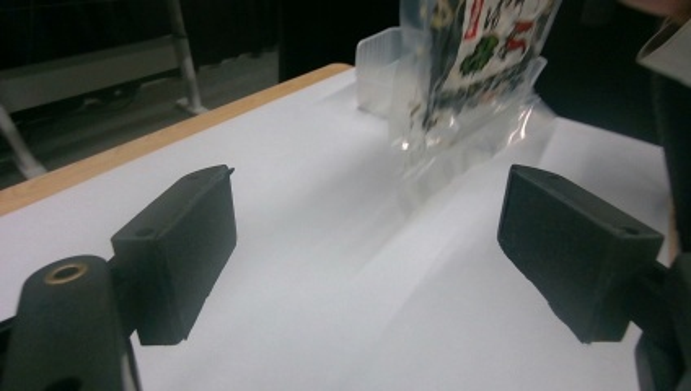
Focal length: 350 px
Next, the distance between the spot at pixel column 240, row 160 and the white sheet at column 312, row 245.
[a] 8 centimetres [b] 4 centimetres [c] 31 centimetres [d] 16 centimetres

d

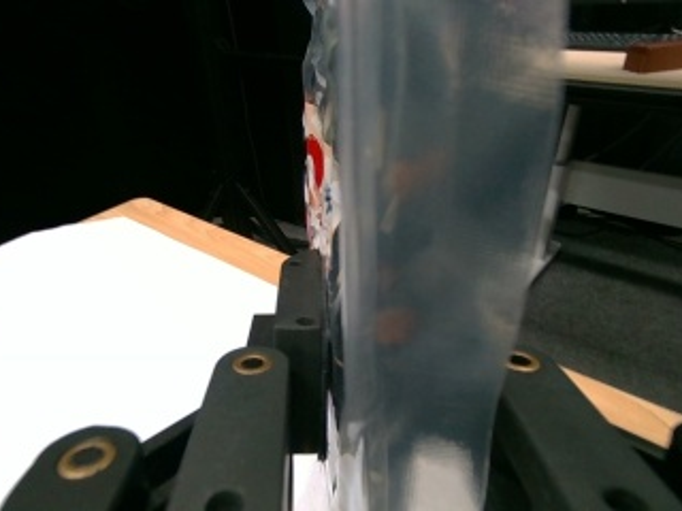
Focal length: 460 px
Next, the distance between the spot at pixel column 570, row 171 and the spot at pixel column 269, row 203.
[a] 103 centimetres [b] 165 centimetres

a

